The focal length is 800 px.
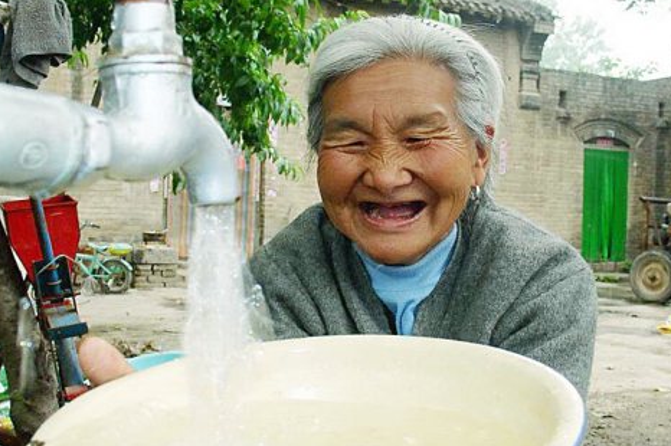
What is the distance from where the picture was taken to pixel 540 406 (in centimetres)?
94

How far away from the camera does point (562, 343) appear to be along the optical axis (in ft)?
4.55

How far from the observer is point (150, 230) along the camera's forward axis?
10761 millimetres

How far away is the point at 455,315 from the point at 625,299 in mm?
9520

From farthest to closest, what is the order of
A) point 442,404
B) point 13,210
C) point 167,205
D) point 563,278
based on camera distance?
point 167,205
point 13,210
point 563,278
point 442,404

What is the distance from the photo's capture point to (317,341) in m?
1.15

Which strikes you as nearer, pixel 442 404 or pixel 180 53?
pixel 180 53

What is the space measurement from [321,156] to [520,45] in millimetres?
12813

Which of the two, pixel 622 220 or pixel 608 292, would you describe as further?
pixel 622 220

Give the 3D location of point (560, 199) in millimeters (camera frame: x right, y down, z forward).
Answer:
(3986, -420, 14124)

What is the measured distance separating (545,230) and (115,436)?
1024mm

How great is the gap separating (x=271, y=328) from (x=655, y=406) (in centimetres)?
367

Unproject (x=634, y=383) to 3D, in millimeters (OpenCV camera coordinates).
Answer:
(1963, 1055, 5226)

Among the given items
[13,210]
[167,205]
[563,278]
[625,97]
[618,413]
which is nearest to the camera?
[563,278]

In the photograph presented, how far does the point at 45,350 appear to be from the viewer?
2784 millimetres

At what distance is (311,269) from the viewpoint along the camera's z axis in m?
1.72

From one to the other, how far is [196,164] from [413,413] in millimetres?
501

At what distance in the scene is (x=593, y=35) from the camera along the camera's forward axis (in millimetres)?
60754

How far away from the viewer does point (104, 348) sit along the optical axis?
1.17 meters

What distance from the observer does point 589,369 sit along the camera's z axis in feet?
4.66

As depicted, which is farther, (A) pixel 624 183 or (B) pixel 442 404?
(A) pixel 624 183

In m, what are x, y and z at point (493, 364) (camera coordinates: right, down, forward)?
(0.21, 0.19, 1.06)

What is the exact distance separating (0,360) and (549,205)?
12102mm
